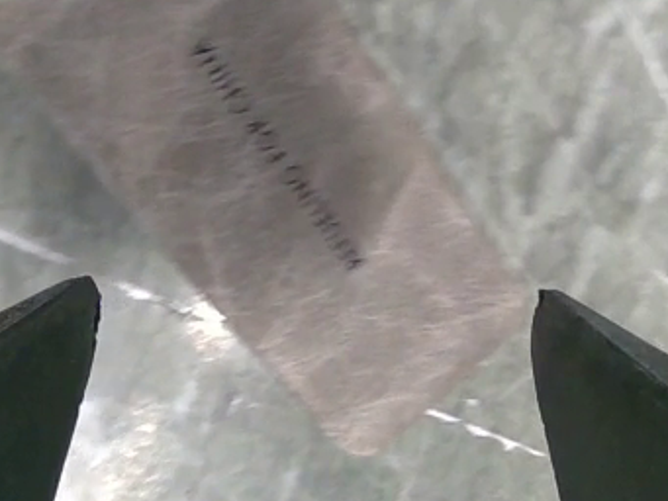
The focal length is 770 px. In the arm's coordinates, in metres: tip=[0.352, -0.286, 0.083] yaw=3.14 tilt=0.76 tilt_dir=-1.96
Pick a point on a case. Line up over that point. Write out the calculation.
Case: at (247, 206)
Going straight down, the gripper lands at: (268, 257)
Offset right in the picture ~ -0.005 m
Offset up in the picture ~ 0.013 m
Picture right, in the arm's axes = (cos(yaw), sin(yaw)) = (cos(3.14), sin(3.14)) = (-1.000, 0.002)
Picture up, in the arm's axes = (-sin(yaw), cos(yaw)) = (-0.002, -1.000)
Move = offset right * picture right + offset up * picture up = -0.005 * (-1.000, 0.002) + 0.013 * (-0.002, -1.000) = (0.005, -0.013) m
Goal = tip + move = (0.352, -0.286) + (0.005, -0.013) = (0.357, -0.299) m
Length of the move = sqrt(0.005**2 + (-0.013)**2) = 0.014 m
Lined up before moving (within 0.02 m)? 0.014 < 0.02, so yes
